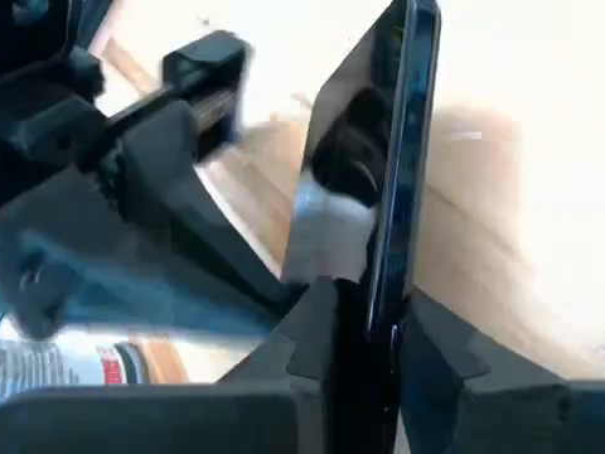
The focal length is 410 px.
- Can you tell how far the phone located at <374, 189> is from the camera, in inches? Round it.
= 4
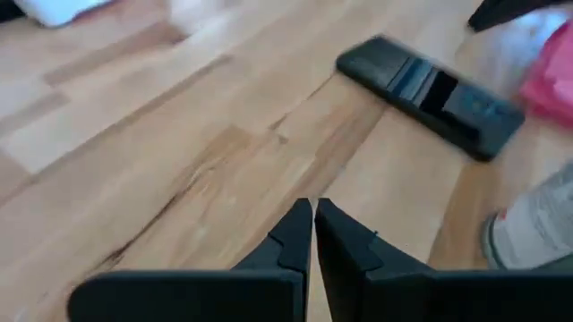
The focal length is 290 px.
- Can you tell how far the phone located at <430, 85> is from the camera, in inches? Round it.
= 10
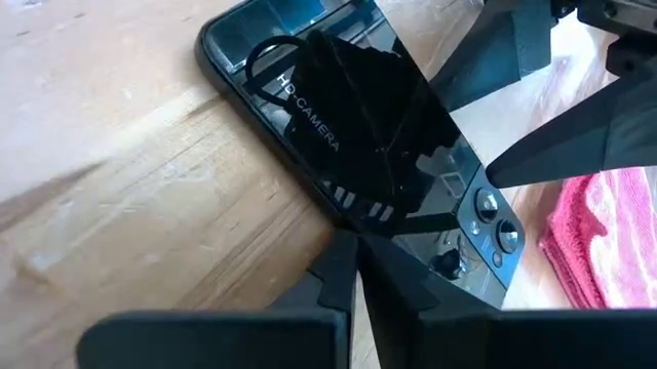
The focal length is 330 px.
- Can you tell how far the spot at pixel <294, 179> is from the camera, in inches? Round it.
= 4
